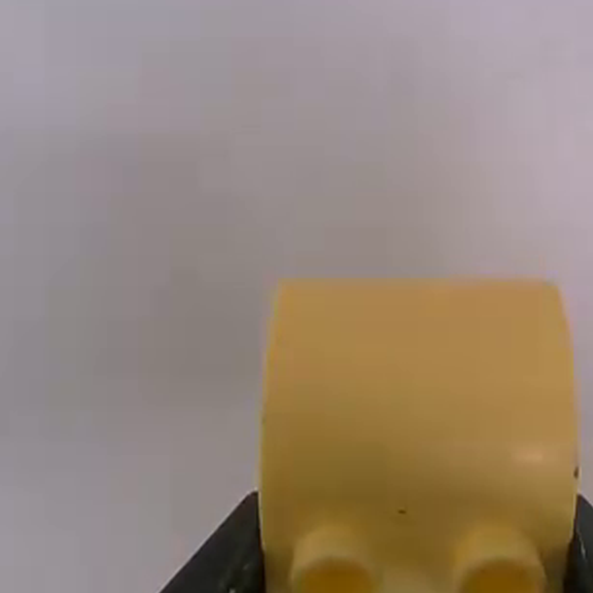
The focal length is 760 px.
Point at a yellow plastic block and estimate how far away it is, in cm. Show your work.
Position in the image: (418, 415)
Endpoints: (261, 501), (574, 501)
Span in the image = 574 − 261 = 313 px
Real span ≈ 3.1 cm
Distance from the camera = focal length × real span / span in the image = 760 × 3.1 / 313 = 7.5 cm
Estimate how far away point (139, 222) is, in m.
0.14
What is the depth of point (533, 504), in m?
0.07
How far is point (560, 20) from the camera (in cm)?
13.2
